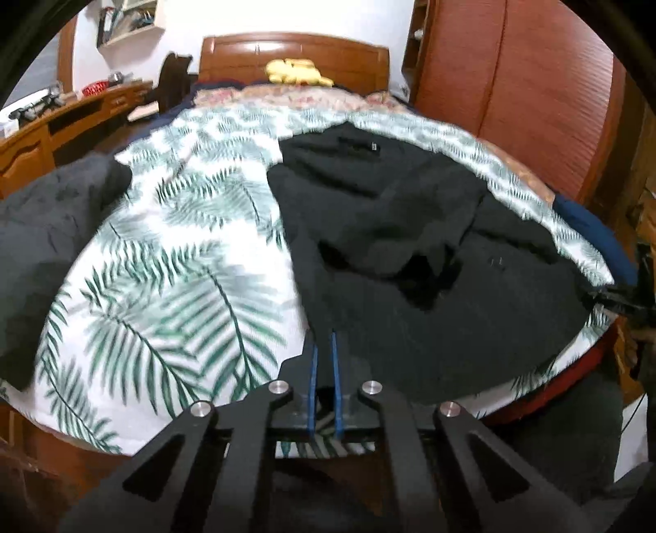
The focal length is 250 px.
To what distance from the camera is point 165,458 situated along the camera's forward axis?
4.5 centimetres

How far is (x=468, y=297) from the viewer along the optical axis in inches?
7.92

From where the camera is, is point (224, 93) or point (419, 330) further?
point (224, 93)

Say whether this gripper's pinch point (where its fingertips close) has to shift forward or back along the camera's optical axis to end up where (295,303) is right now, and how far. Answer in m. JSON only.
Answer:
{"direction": "forward", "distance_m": 0.049}

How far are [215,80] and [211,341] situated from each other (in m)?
1.962

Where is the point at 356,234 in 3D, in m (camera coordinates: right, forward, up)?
(0.027, 0.226, 0.035)

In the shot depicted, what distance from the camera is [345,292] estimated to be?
17.9cm

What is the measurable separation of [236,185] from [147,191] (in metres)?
0.142

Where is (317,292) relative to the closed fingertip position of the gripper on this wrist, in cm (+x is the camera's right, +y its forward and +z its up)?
(-0.6, 3.5, 2.2)

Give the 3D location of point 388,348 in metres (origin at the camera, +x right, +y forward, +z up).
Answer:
(0.039, 0.154, -0.048)

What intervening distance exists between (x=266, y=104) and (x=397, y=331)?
119.0cm

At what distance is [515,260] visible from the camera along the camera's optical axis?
0.267 meters

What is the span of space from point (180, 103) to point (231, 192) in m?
1.282

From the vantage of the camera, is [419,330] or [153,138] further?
[153,138]

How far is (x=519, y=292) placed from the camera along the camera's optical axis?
0.222 metres

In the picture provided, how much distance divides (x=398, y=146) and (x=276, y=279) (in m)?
0.515

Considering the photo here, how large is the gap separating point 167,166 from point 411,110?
1548 mm

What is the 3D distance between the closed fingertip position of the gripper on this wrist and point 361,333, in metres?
0.036

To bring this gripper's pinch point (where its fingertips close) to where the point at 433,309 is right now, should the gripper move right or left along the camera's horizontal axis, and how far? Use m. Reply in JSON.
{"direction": "right", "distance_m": 0.084}

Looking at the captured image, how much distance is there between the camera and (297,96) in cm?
122.1

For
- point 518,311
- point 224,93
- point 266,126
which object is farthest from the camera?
point 224,93

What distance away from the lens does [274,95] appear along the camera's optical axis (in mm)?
1207

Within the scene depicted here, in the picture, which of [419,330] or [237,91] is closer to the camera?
[419,330]

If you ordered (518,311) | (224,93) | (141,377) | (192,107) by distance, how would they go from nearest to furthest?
(141,377), (518,311), (192,107), (224,93)

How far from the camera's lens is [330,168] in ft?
1.191

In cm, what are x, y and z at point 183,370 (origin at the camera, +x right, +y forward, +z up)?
(-8.6, 12.5, -5.8)

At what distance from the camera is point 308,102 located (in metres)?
1.161
